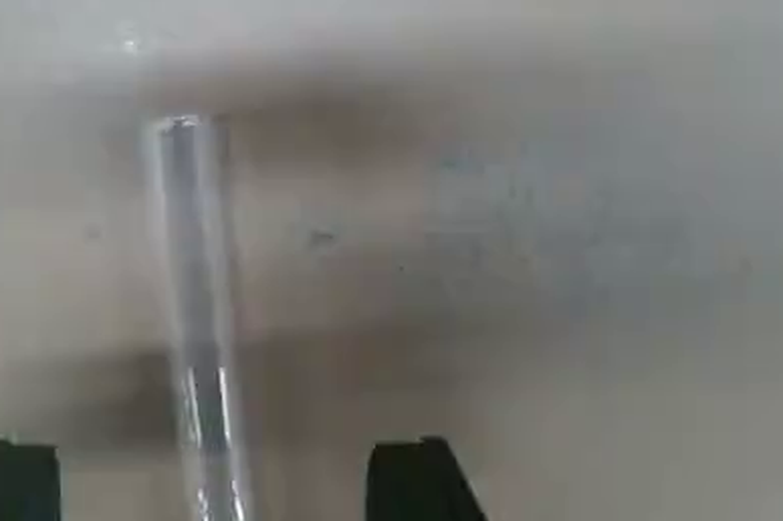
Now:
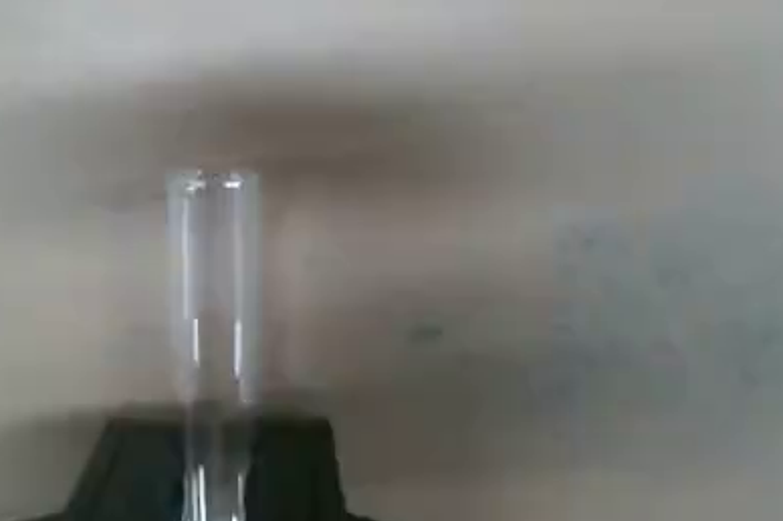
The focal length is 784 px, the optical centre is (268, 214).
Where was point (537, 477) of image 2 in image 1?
[413, 357]
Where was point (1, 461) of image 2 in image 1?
out of view
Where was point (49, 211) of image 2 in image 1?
[15, 134]
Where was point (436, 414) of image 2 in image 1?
[331, 305]
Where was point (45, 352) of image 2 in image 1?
[12, 251]
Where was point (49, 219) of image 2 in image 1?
[15, 141]
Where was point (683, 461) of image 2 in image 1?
[530, 344]
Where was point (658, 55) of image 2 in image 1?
[508, 12]
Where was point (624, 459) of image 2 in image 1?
[483, 342]
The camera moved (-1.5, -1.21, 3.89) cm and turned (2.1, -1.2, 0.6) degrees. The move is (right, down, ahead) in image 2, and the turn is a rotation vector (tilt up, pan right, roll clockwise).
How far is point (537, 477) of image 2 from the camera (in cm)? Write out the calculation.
Same point in image 1: (413, 357)
Lens distortion: small
Without the rotation = (413, 357) rotated by (-2.1, 1.2, -0.6) degrees = (433, 386)
Parallax in x = 433 - 537 = -104 px
Pixels from centre = 433 - 268 = 165 px
Depth = (focal length * move right - pixels from centre * move ahead) / parallax = (784 * (-1.5) - 165 * 3.89) / (-104) = (-1176 - 641.85) / (-104) = -1817.85 / (-104) = 17.5 cm
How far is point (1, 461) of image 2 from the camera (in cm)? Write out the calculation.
Same point in image 1: out of view, so can't triangulate
Depth by eye ~ 17.6 cm
